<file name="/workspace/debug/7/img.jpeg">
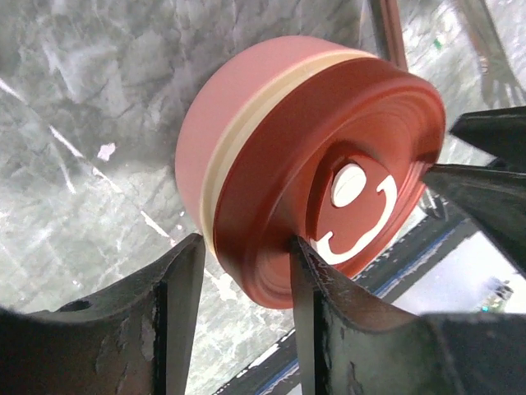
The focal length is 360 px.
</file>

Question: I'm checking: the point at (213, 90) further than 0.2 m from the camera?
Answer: no

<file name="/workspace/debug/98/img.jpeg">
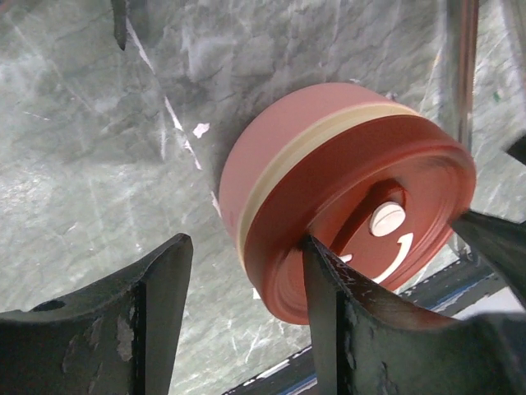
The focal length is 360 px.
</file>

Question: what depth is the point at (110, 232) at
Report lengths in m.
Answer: 0.18 m

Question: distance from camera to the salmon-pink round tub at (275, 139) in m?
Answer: 0.15 m

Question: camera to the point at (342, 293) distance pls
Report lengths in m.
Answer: 0.09 m

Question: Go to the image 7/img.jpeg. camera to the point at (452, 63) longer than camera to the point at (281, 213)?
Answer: yes

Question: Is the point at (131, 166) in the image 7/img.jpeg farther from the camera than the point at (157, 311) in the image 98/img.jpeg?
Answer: yes

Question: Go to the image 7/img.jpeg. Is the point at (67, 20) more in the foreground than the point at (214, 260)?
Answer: yes

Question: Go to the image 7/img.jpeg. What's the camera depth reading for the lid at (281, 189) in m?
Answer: 0.12 m

